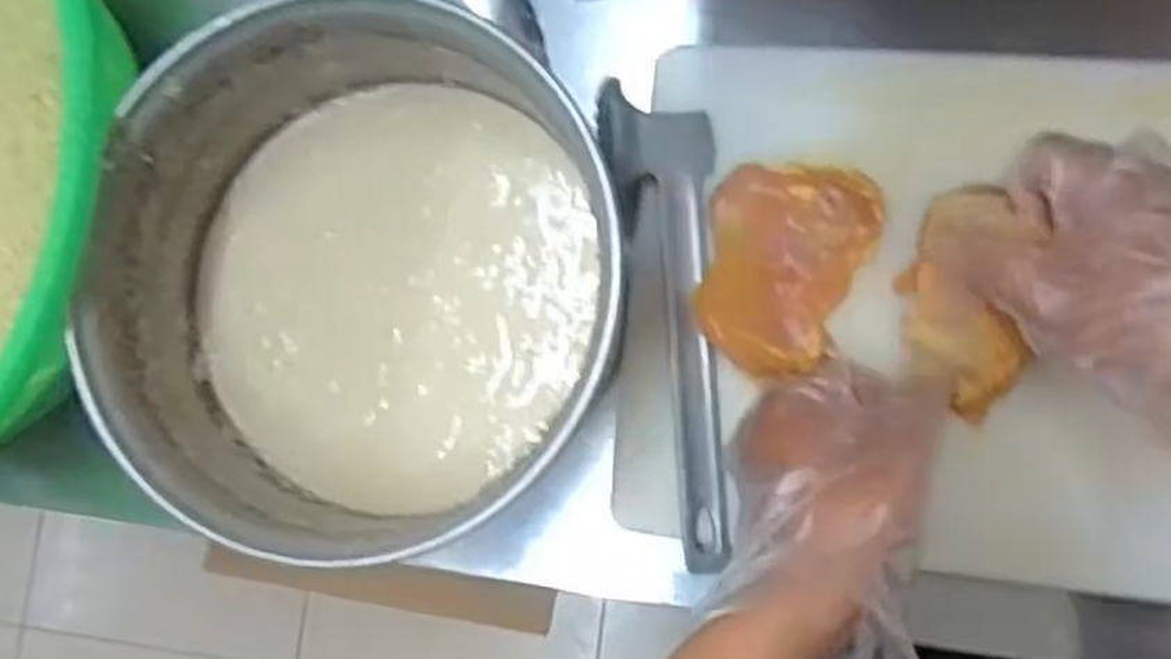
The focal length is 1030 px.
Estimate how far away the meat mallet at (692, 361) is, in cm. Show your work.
Endpoints: (614, 76), (717, 570)
Actual size ~ 24.2 cm
Size in pixels = sqrt((717 - 614)**2 + (570 - 76)**2) = 505 px
Depth = focal length * actual size / size in pixels = 1030 * 24.2 / 505 = 49.4 cm
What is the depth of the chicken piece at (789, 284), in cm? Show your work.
Endpoints: (791, 164), (791, 378)
Actual size ~ 10.2 cm
Size in pixels = 378 - 164 = 214 px
Depth = focal length * actual size / size in pixels = 1030 * 10.2 / 214 = 49.1 cm
